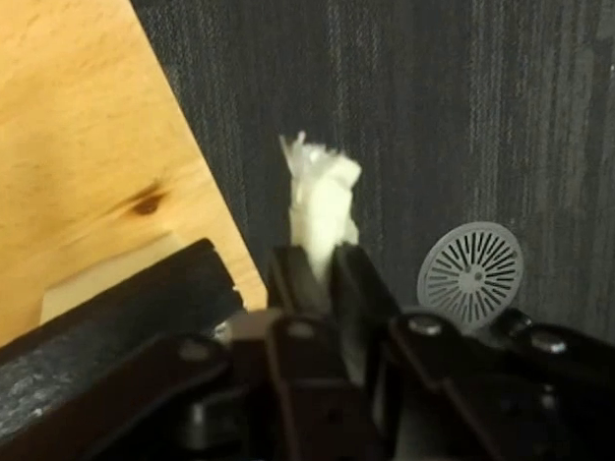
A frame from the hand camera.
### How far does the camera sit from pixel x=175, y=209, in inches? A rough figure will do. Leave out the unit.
10

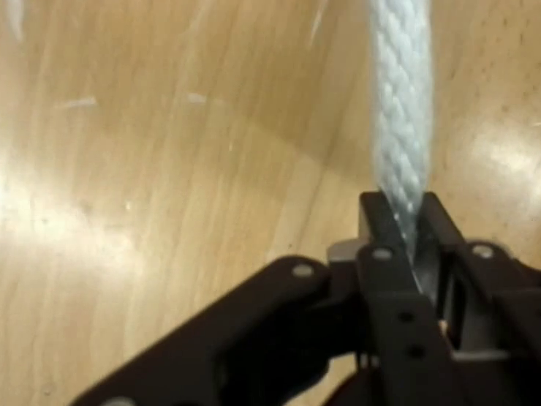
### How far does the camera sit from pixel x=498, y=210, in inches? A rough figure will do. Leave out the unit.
8

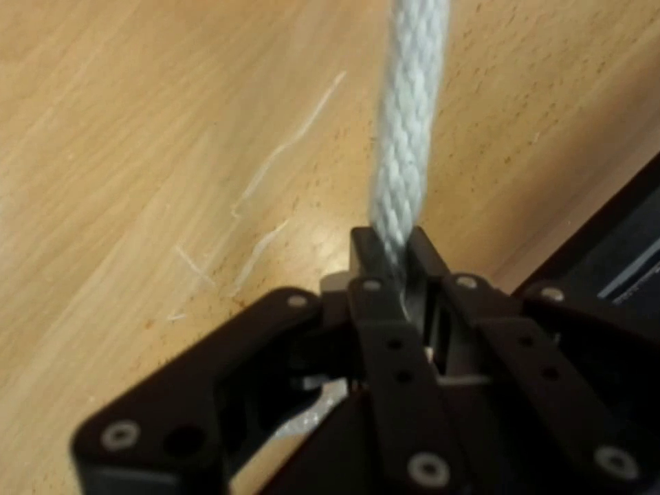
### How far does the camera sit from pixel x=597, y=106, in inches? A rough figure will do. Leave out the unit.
10

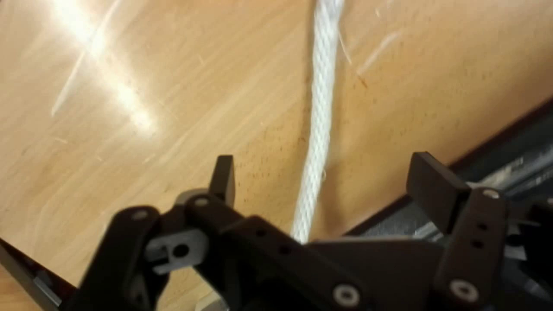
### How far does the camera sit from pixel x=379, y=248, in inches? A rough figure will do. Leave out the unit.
4

